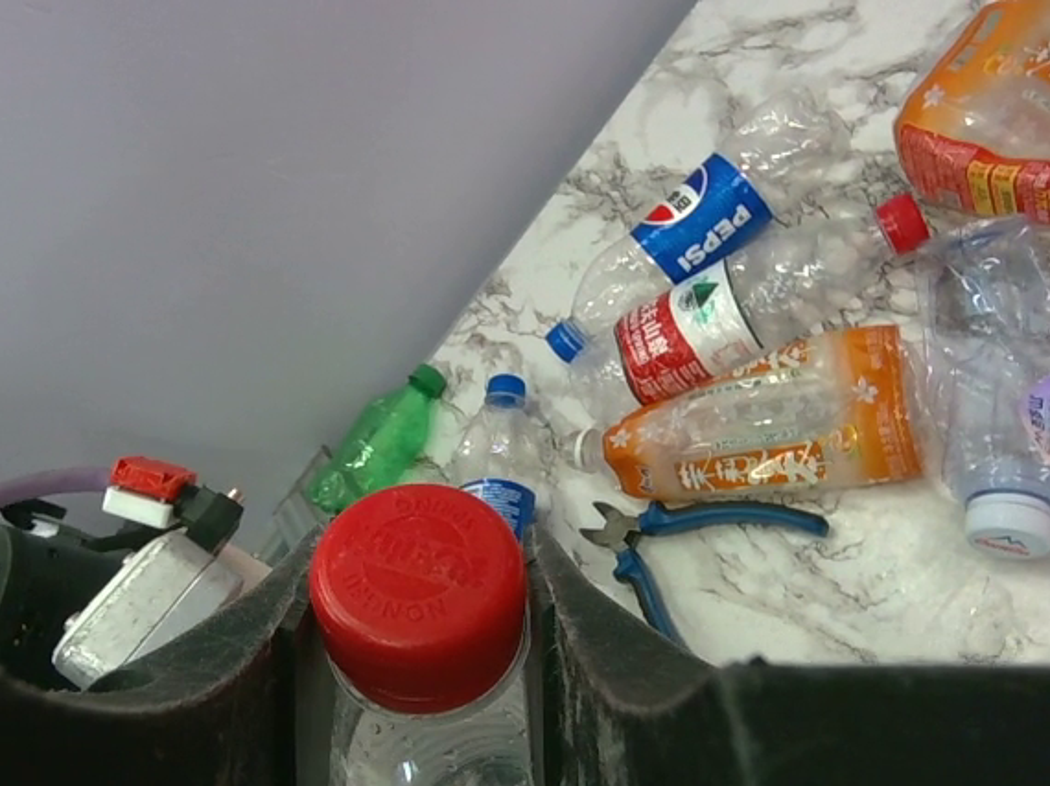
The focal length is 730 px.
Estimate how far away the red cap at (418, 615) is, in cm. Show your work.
Real span ≈ 3.6 cm
Endpoints: (418, 485), (418, 713)
Span in pixels = 713 - 485 = 228 px
Distance from the camera = focal length · real span / span in pixels = 730 · 3.6 / 228 = 11.5 cm
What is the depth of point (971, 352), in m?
0.37
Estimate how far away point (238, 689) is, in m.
0.07
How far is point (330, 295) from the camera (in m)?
0.67
